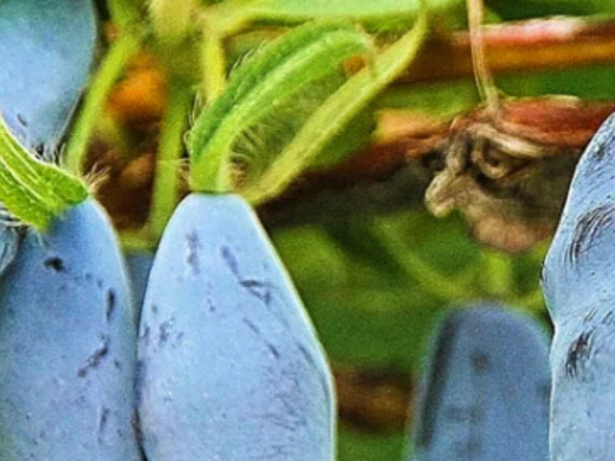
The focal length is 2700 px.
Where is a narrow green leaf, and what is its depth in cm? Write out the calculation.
Position in the image: (338, 113)
Opposite edges: (249, 200), (426, 24)
Size in the image = sqrt((426 - 249)**2 + (200 - 24)**2) = 250 px
Physical size ~ 1.4 cm
Distance = focal length * physical size / size in the image = 2700 * 1.4 / 250 = 15.1 cm
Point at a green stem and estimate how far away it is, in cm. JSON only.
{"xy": [169, 156], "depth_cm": 16.1}
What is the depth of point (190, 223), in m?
0.146
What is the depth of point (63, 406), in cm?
14.5
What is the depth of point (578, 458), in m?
0.125
